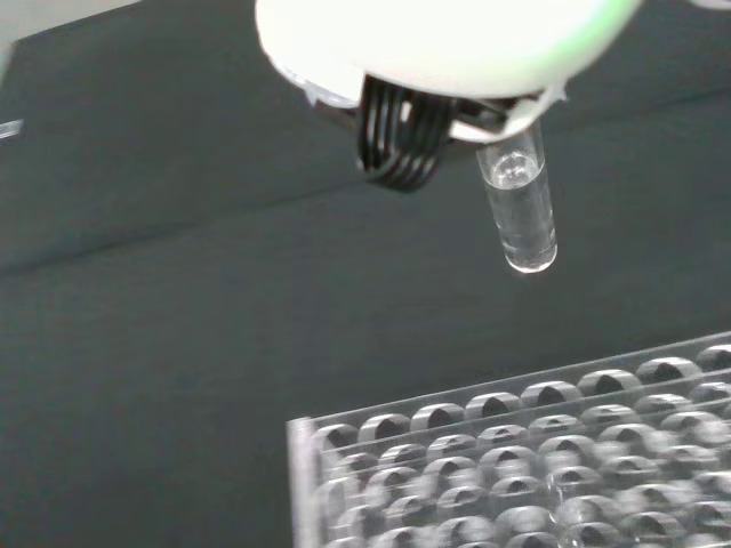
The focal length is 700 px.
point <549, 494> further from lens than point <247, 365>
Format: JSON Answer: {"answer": false}
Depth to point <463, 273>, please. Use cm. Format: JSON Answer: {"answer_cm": 42.7}
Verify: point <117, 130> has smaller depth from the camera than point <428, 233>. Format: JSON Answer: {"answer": false}
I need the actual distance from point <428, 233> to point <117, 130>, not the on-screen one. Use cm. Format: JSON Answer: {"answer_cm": 31.1}
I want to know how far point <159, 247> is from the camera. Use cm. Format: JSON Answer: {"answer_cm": 50.7}
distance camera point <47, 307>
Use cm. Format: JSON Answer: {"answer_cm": 50.0}
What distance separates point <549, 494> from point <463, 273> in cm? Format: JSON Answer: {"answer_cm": 14.3}
